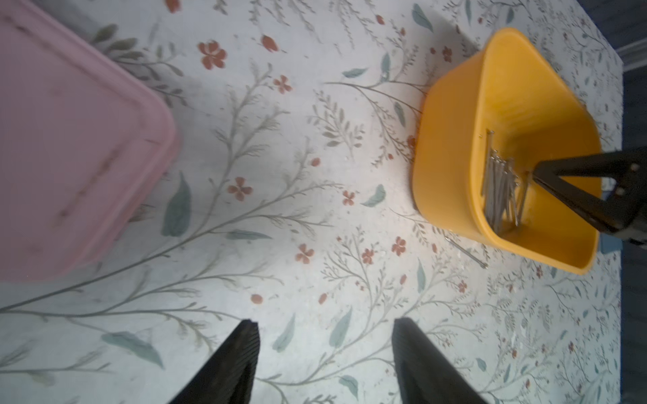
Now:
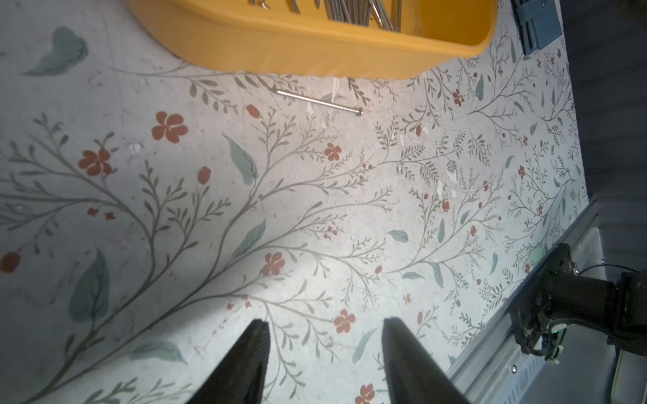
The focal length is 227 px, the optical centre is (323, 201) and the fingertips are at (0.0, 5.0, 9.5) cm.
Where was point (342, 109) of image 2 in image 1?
[474, 260]
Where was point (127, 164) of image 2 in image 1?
[377, 260]
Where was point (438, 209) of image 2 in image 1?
[509, 354]
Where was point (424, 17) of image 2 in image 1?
[536, 217]
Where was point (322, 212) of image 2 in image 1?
[446, 326]
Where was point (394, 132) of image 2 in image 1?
[497, 284]
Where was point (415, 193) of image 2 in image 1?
[498, 334]
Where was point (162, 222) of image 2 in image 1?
[378, 301]
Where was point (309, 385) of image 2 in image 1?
out of view
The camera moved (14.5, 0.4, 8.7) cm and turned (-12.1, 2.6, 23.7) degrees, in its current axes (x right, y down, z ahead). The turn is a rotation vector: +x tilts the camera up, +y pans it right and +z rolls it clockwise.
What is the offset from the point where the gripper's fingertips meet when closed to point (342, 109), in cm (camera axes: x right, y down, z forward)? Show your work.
Match in image 1: (474, 260)
Lens distortion: small
Without the rotation = (474, 260) rotated by (12.1, -2.6, -23.7) degrees = (460, 150)
Shift in x = 460 - 342 = 118 px
Pixels from centre = 460 - 323 = 137 px
Depth = (focal length * move right - pixels from centre * move ahead) / shift = (227 * 14.5 - 137 * 8.7) / 118 = (3291.5 - 1191.9) / 118 = 2099.6 / 118 = 17.8 cm
Right of the camera ~ 1.5 cm
Down from the camera ~ -6.8 cm
Offset = (right, down, depth) - fingertips = (1.5, -6.8, 17.8) - (0.0, 5.0, 9.5) = (1.5, -11.8, 8.3) cm
Between the fingers? no
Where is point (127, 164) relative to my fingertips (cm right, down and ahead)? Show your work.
Match in image 1: (377, 260)
Lens distortion: small
Without the rotation = (377, 260) rotated by (12.1, -2.6, -23.7) degrees = (374, 188)
Shift in x = 374 - 127 = 247 px
Pixels from centre = 374 - 323 = 51 px
Depth = (focal length * move right - pixels from centre * move ahead) / shift = (227 * 14.5 - 51 * 8.7) / 247 = (3291.5 - 443.7) / 247 = 2847.8 / 247 = 11.5 cm
Right of the camera = (x - centre x) * depth / focal length = (127 - 323) * 11.5 / 227 = -9.9 cm
Down from the camera = (y - centre y) * depth / focal length = (164 - 201) * 11.5 / 227 = -1.9 cm
Offset = (right, down, depth) - fingertips = (-9.9, -1.9, 11.5) - (0.0, 5.0, 9.5) = (-9.9, -6.9, 2.0) cm
Between the fingers? no
